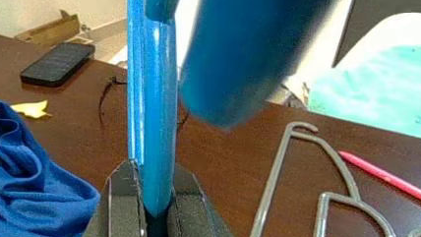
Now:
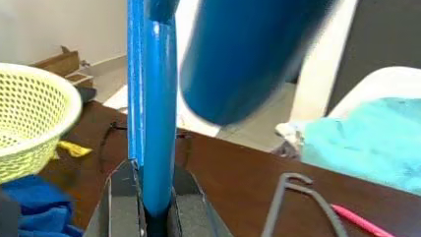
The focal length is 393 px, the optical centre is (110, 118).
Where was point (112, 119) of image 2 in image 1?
[112, 74]
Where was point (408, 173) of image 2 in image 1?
[420, 121]
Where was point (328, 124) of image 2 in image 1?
[335, 75]
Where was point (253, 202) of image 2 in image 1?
[257, 151]
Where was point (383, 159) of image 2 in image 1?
[392, 108]
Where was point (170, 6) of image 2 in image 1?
on the gripper
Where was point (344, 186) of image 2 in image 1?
[352, 133]
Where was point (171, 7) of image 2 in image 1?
on the gripper
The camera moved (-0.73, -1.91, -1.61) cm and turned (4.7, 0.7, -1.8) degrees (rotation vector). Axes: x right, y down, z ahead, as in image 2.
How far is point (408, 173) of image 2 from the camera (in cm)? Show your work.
In image 1: (420, 121)
Lens distortion: too large to triangulate
Depth ≈ 61.0 cm
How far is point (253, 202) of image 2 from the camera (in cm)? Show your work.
In image 1: (257, 151)
Lens distortion: small
Without the rotation = (257, 151) rotated by (-4.7, -0.7, 1.8) degrees = (251, 188)
Parallax in y = 188 - 202 = -14 px
Pixels from centre = 188 - 118 = 70 px
Depth = (focal length × move down - pixels from centre × move ahead) / parallax = (393 × (-1.91) - 70 × (-1.61)) / (-14) = (-750.63 - (-112.7)) / (-14) = -637.93 / (-14) = 45.6 cm
